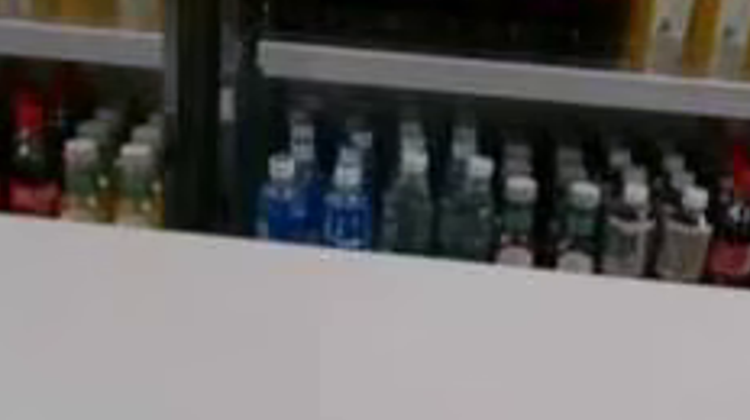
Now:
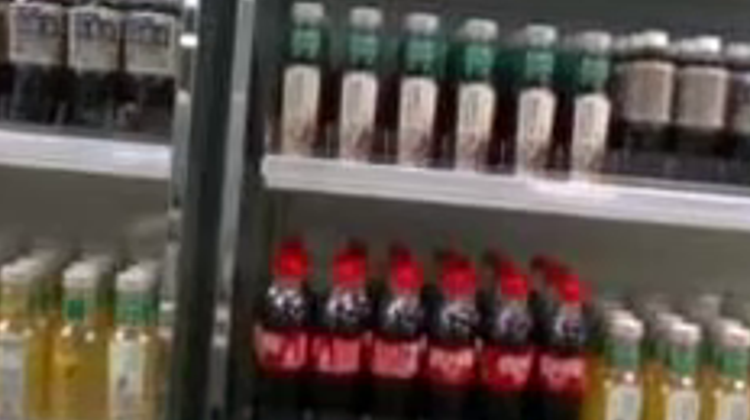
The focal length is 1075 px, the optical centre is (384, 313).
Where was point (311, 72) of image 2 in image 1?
out of view
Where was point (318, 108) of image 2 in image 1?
out of view
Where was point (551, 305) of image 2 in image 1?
out of view
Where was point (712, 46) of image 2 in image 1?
out of view
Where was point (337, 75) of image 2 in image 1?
out of view
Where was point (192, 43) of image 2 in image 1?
out of view
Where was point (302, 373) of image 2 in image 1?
out of view
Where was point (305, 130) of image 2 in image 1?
out of view
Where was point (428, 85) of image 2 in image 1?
out of view
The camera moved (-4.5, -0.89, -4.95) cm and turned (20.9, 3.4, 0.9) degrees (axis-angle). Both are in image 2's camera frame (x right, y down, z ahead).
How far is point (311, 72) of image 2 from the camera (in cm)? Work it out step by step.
Match in image 1: out of view, so can't triangulate
Estimated depth ≈ 132.9 cm
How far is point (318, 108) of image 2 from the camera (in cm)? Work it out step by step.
Match in image 1: out of view, so can't triangulate
Estimated depth ≈ 135.2 cm
